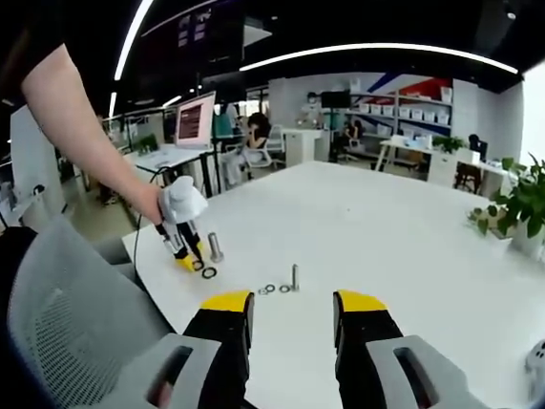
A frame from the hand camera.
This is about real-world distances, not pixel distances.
Measure how far pixel x=358, y=131 and pixel x=115, y=212 are from each other.
536 centimetres

In this picture, how far from the camera is pixel x=376, y=44?
263 centimetres

How far does the camera sit from pixel x=364, y=145?
493 centimetres

Estimate how far from the lens pixel x=358, y=131 is.
442 centimetres

Range to pixel x=273, y=182?
91 centimetres

Which of pixel x=115, y=212 and pixel x=363, y=277 is the camera farther from?
Pixel x=115, y=212

